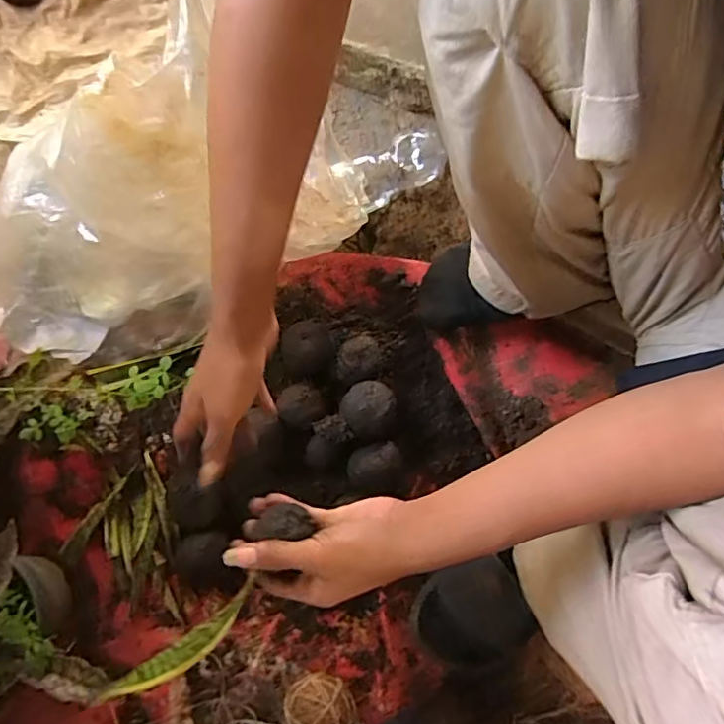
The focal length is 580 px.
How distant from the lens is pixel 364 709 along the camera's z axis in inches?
23.81

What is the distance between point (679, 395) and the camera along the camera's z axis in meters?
0.365

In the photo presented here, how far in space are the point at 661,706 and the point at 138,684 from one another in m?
0.333

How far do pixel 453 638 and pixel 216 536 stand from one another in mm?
262

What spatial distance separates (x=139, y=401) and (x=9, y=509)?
217mm

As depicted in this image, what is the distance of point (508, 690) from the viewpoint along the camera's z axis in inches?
22.85

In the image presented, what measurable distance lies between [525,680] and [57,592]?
0.494m

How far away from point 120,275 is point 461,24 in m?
0.451

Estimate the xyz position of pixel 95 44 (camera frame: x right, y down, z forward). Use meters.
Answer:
(-0.343, -0.408, 0.740)

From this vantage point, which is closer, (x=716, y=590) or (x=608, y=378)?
(x=716, y=590)

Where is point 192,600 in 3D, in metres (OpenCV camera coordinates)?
(-0.183, 0.257, 0.625)

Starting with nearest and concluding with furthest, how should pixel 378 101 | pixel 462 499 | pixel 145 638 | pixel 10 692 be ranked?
pixel 462 499 < pixel 10 692 < pixel 145 638 < pixel 378 101

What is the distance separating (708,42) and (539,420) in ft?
1.499

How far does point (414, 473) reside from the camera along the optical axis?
0.637m

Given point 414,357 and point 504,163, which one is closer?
point 504,163

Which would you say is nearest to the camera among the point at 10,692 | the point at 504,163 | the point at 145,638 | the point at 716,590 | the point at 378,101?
the point at 716,590

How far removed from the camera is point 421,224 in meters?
0.700

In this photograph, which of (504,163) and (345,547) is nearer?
(504,163)

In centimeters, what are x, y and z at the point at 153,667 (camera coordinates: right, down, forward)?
(-14.8, 21.6, 41.0)

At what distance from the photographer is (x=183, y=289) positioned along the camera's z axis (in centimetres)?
62.6

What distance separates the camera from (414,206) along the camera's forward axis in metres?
0.705

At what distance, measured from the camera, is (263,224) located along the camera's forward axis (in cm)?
35.1

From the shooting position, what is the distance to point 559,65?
25.1 cm
